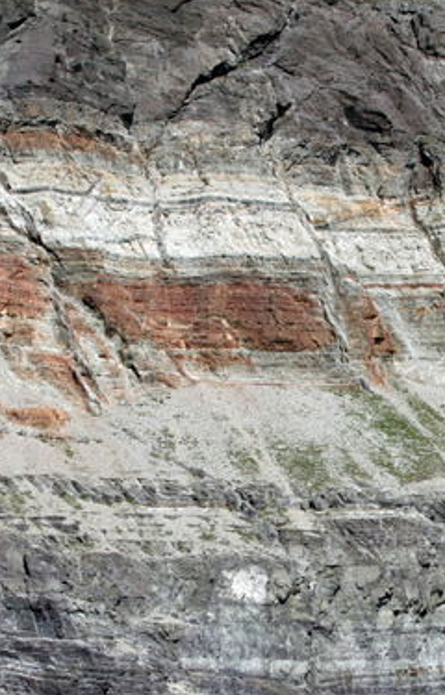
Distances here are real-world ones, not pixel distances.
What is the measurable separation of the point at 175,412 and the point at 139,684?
18.6m

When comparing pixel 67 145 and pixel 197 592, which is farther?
pixel 67 145

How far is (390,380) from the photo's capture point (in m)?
74.0

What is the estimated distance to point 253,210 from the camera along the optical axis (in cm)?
7613

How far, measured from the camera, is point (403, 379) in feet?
245

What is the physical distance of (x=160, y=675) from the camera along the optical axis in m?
52.0

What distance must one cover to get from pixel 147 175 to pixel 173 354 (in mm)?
10614

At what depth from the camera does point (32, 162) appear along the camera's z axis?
73.6 meters

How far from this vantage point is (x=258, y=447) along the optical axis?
65.7 metres

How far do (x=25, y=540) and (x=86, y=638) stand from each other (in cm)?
463

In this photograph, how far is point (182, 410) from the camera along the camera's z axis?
222ft

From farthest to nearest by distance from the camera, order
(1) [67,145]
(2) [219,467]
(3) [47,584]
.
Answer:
(1) [67,145], (2) [219,467], (3) [47,584]

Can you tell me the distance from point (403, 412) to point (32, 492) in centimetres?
2083

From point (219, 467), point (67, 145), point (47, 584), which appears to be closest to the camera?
point (47, 584)

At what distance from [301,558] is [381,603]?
3.60 meters

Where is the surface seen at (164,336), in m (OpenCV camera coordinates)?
(-2.76, -0.51, 71.46)

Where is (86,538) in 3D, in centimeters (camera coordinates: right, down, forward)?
(-509, 713, 5591)

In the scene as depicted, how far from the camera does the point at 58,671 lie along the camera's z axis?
166ft

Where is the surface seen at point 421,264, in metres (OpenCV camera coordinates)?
(10.40, -4.34, 78.47)

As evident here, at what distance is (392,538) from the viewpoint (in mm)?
60170

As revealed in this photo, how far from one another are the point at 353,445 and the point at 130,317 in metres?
12.4

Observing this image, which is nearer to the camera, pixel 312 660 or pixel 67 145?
pixel 312 660

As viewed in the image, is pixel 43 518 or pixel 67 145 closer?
pixel 43 518
